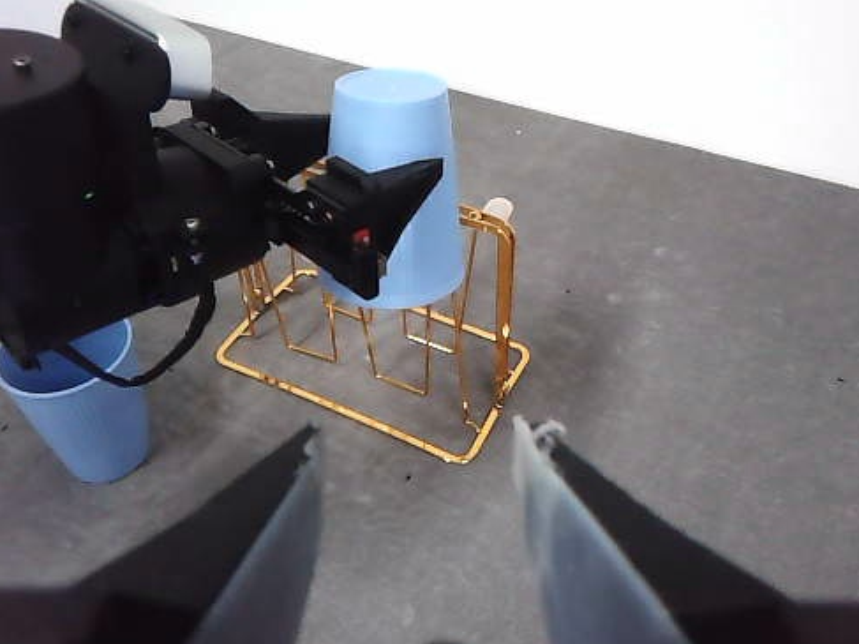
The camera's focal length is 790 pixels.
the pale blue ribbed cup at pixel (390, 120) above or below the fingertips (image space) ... above
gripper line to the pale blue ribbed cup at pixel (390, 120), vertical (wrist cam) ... 1.7cm up
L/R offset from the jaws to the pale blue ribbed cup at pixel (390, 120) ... 1.9cm to the left
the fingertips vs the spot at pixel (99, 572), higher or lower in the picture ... higher
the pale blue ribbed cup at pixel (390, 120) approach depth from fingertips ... 23.5cm
